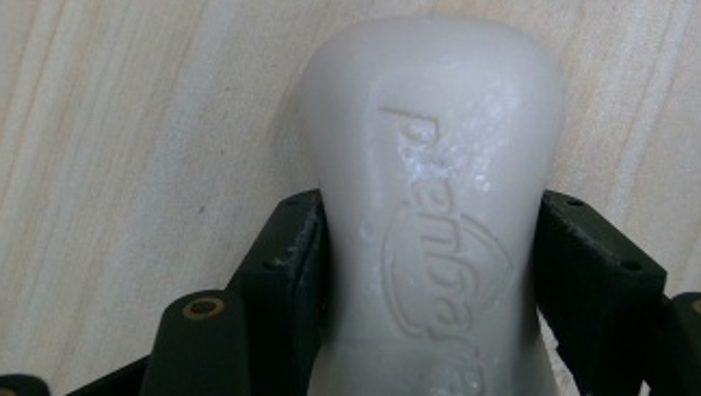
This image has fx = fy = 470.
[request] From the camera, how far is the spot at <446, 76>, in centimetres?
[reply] 7.5 cm
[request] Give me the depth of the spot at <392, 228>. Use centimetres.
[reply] 7.4 cm
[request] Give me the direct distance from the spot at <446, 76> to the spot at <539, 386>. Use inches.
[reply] 2.1 in
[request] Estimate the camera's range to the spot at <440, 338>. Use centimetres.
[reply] 7.2 cm
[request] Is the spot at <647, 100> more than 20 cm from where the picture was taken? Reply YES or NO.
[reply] NO
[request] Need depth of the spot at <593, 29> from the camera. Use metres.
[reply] 0.106 m
